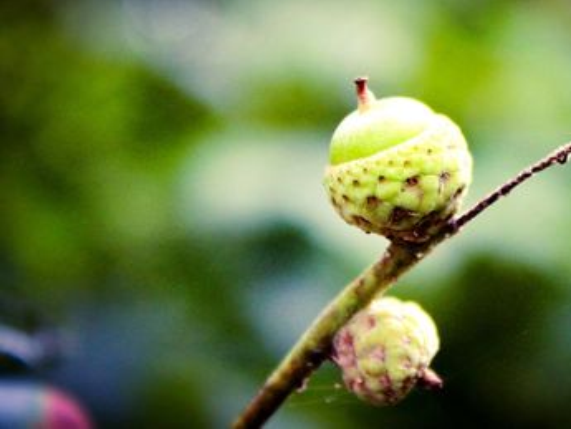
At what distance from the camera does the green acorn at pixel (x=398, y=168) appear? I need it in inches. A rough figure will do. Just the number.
7
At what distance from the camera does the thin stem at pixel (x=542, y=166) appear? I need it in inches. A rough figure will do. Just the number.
6
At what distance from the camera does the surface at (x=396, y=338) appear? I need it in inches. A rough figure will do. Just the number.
7
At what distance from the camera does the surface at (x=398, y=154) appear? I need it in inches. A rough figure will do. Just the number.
7
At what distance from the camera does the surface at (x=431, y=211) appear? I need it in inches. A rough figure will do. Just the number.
6
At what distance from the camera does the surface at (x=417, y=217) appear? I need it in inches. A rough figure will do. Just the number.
6
